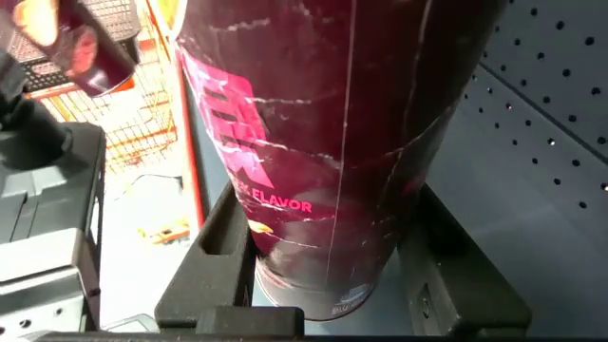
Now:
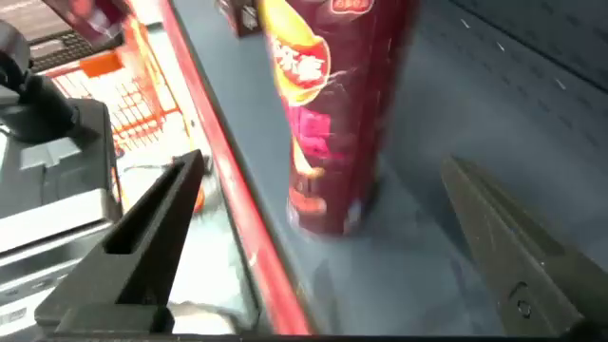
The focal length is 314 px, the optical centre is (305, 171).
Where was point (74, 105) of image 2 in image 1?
[68, 131]
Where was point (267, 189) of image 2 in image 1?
hidden
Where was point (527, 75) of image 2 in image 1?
[564, 164]
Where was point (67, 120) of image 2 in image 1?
[57, 147]
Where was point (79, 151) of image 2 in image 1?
[64, 182]
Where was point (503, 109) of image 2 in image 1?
[531, 197]
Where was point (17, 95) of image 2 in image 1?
[1, 125]
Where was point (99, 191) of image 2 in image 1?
[73, 230]
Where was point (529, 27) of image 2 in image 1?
[570, 109]
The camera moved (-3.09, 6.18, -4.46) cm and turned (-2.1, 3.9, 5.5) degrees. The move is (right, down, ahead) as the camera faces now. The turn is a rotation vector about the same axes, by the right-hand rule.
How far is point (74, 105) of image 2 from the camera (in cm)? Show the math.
In image 1: (68, 131)
Lens distortion: small
Without the rotation = (68, 131) rotated by (2.1, -3.9, -5.5) degrees = (28, 142)
Disparity in x = 28 - 74 = -46 px
Pixels from centre = 28 - 305 = -277 px
Depth = (focal length * move right - pixels from centre * move ahead) / disparity = (314 * (-3.09) - (-277) * (-4.46)) / (-46) = (-970.26 - 1235.42) / (-46) = -2205.68 / (-46) = 47.9 cm
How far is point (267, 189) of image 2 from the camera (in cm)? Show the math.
In image 1: hidden, so can't triangulate
Estimated depth ≈ 30.4 cm
